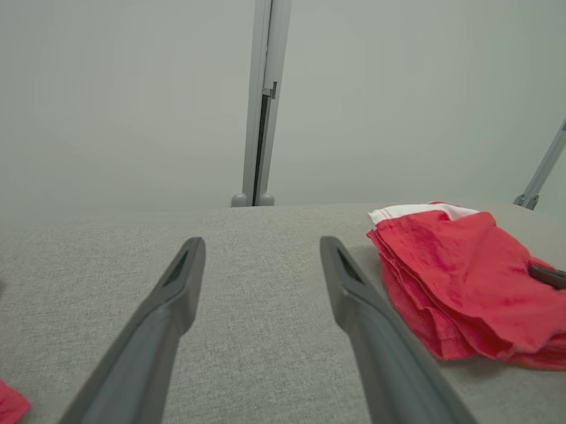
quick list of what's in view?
gripper fingers, red and white cloth, grey surface, metal posts, pale backdrop, dark object at right edge, red scrap at lower left
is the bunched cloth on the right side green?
No, it's red with some white along the top.
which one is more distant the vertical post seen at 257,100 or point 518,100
Point 518,100.
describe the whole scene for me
A two-fingered gripper points out over a plain grey surface, with a pale wall or panel and metal posts behind it. A folded or bunched red cloth with a white edge sits on the right, with a dark object against it at the frame edge. A bit more red shows at the lower left corner.
